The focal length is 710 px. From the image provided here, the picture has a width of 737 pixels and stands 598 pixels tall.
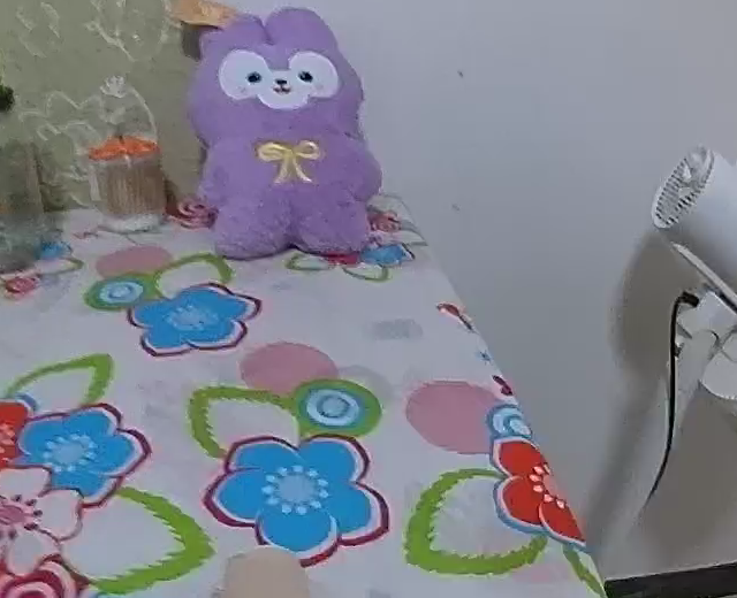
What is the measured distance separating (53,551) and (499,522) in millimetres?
193

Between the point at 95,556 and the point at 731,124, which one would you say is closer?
the point at 95,556

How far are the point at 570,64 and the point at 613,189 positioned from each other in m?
0.141

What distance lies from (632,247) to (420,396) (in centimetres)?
48.5

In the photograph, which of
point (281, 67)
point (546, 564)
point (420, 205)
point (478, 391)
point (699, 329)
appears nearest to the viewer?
point (546, 564)

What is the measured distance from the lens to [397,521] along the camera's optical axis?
294 mm

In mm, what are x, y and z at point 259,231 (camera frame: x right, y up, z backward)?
(-77, 49, -513)

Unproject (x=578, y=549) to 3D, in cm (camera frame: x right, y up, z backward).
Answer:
(9.6, -10.2, -28.8)

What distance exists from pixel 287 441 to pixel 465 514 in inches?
3.72

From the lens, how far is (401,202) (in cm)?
69.2

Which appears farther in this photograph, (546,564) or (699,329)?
(699,329)

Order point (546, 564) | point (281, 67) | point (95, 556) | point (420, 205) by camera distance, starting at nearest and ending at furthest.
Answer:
1. point (95, 556)
2. point (546, 564)
3. point (281, 67)
4. point (420, 205)

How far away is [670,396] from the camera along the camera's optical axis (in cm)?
65.7

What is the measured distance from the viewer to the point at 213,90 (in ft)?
1.742

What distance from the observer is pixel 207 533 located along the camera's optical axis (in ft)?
0.911

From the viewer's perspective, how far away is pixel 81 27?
56.1 centimetres

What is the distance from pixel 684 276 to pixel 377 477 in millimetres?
616

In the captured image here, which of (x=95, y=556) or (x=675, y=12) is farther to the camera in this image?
(x=675, y=12)

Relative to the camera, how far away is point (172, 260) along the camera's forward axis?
51.9cm

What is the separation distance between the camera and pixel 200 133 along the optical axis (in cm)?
54.5

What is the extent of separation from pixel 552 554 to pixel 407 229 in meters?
0.348

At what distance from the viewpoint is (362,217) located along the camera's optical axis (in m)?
0.538

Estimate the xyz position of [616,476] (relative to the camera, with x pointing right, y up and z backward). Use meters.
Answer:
(0.351, -0.222, -0.919)
